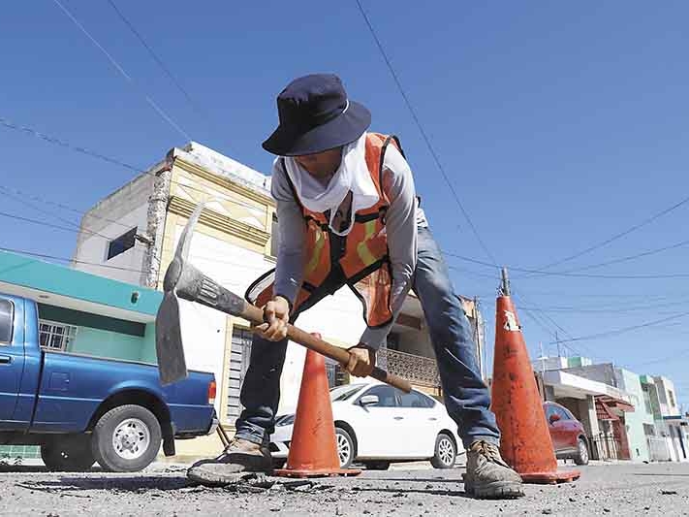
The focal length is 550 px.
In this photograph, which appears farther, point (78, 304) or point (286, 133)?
point (78, 304)

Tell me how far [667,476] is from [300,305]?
360 cm

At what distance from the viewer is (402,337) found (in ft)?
70.1

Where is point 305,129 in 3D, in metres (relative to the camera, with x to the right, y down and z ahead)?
(-0.18, -0.59, 2.50)

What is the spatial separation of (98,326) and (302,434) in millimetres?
7614

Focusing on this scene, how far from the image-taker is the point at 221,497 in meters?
2.22

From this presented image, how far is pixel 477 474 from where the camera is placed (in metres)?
2.38

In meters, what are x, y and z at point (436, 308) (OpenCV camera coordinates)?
(0.47, 0.26, 2.81)

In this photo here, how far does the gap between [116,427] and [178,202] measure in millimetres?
8119

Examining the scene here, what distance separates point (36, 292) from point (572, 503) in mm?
9917

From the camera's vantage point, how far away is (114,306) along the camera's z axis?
10.7 metres

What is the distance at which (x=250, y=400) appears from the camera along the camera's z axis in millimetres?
2963

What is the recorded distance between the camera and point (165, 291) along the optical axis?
7.23 ft

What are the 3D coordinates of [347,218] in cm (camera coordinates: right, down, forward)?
(1, -20, 278)

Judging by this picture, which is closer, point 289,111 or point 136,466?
point 289,111

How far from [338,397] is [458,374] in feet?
18.6

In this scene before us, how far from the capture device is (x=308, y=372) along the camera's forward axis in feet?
18.7

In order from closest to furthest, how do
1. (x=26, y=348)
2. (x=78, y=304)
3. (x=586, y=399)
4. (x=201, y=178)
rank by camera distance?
(x=26, y=348) → (x=78, y=304) → (x=201, y=178) → (x=586, y=399)

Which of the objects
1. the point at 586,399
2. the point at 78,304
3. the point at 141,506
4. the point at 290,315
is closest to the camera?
the point at 141,506

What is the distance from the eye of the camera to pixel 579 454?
12788mm

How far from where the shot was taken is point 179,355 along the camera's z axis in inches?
85.0

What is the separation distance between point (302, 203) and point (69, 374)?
3906 millimetres

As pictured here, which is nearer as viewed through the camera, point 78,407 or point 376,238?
point 376,238
